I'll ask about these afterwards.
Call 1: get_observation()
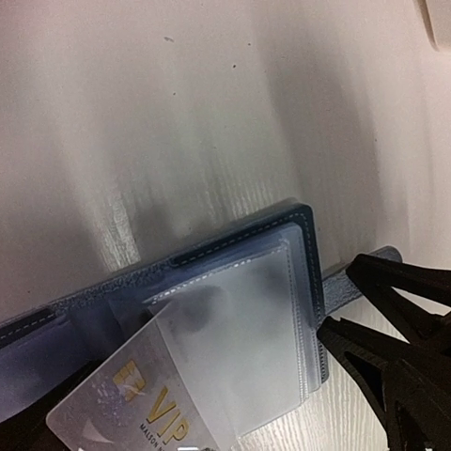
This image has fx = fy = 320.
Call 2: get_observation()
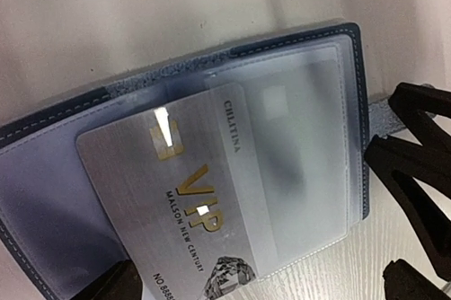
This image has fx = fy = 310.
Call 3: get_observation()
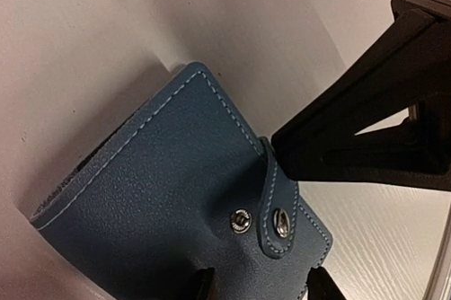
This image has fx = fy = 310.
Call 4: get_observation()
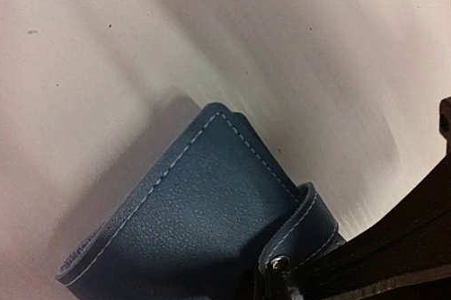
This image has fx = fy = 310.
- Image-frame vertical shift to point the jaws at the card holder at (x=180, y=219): up
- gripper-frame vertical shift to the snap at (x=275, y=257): up by 8 mm
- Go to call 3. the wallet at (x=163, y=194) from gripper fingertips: 43 mm
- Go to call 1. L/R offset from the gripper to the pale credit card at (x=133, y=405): left by 34 mm
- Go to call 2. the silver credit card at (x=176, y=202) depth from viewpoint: 102 mm
